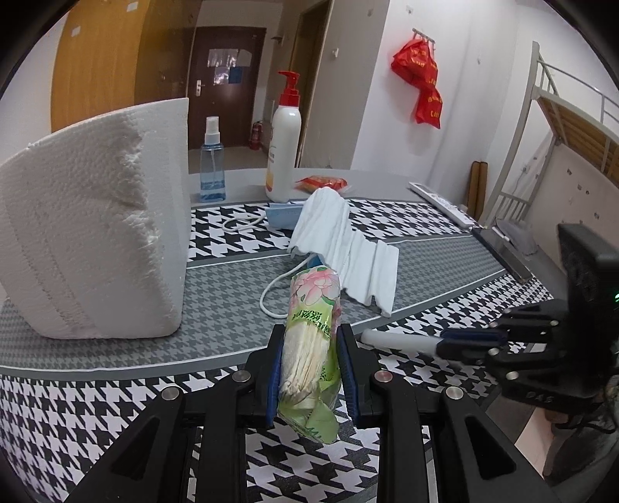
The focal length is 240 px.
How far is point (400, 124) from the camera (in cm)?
125.1
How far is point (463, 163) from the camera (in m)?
1.655
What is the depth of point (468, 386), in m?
0.163
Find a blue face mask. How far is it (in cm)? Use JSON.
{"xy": [284, 215], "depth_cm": 27.9}
